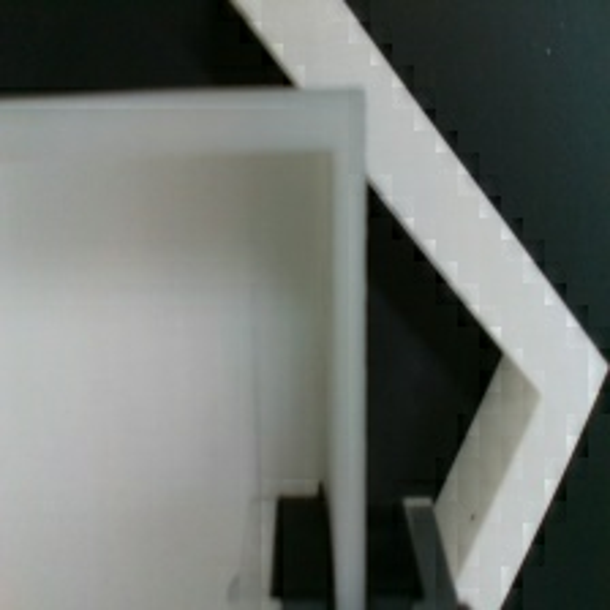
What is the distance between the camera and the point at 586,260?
7.47 inches

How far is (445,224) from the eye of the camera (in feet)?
0.503

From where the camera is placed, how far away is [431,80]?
0.175 meters

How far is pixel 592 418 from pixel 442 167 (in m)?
0.113

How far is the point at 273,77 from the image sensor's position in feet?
0.559

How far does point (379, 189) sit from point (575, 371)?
0.283ft

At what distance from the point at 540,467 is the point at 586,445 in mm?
53

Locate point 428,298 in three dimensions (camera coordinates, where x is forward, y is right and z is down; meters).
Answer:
(0.187, 0.052, 0.000)

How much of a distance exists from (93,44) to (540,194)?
0.604 feet

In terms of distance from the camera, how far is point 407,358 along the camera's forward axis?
19.0cm

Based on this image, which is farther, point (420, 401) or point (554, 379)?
point (420, 401)

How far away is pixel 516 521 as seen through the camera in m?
0.169

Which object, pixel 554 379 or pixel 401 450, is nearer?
pixel 554 379

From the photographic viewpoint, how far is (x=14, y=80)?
0.164 m

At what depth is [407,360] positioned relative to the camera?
0.190 meters

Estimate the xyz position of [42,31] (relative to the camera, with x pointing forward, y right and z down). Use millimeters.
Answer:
(162, -101, -57)

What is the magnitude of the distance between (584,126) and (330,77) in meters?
0.115

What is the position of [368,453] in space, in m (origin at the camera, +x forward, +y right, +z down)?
(0.195, 0.027, 0.039)

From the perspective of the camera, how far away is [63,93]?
166 millimetres

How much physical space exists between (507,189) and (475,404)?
0.180ft
